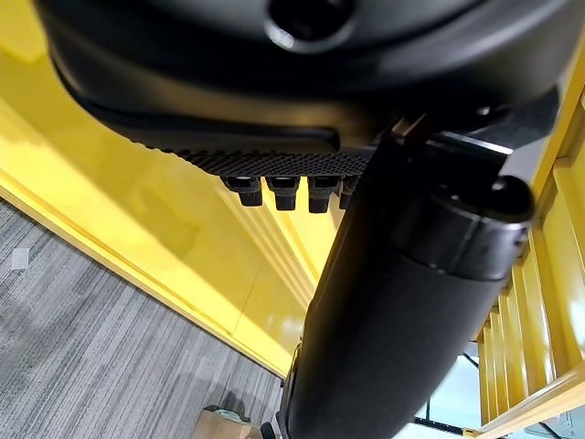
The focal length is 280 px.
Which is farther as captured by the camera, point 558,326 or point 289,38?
point 558,326

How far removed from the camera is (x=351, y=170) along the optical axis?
8.2 cm

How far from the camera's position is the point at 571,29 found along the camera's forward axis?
0.048 metres

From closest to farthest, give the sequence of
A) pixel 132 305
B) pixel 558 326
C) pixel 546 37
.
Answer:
1. pixel 546 37
2. pixel 558 326
3. pixel 132 305

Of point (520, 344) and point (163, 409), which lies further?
point (163, 409)

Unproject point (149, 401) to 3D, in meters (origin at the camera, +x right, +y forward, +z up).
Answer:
(-0.469, 0.838, -0.510)

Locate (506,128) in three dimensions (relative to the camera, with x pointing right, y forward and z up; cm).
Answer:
(4.4, 6.0, 2.2)

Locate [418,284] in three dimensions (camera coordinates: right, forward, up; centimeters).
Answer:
(2.7, 6.5, -1.3)

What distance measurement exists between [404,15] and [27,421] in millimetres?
917

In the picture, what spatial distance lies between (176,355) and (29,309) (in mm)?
453

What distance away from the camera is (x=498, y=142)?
0.204ft

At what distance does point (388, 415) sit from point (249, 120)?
9.2cm

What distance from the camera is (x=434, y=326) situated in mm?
69

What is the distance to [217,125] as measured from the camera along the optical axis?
0.218ft

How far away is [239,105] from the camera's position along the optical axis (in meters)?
0.060

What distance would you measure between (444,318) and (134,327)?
914 millimetres

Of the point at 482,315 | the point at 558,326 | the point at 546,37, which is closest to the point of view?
the point at 546,37

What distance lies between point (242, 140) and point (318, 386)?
0.250 feet

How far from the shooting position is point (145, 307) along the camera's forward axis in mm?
808

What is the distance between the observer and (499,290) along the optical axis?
0.068 metres

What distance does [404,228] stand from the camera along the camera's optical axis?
6.2cm
